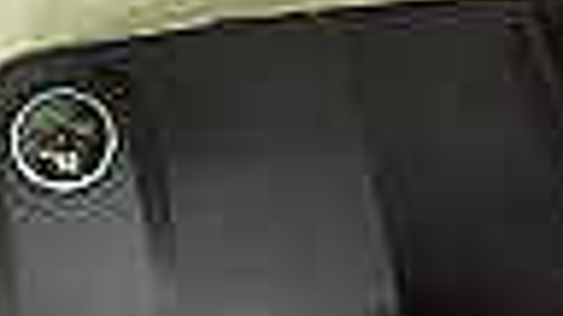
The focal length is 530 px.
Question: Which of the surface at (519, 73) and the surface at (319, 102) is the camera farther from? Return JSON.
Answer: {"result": "surface at (519, 73)"}

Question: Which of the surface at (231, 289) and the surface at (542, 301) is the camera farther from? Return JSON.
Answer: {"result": "surface at (542, 301)"}

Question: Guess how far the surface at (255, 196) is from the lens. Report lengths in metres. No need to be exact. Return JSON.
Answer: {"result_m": 0.30}

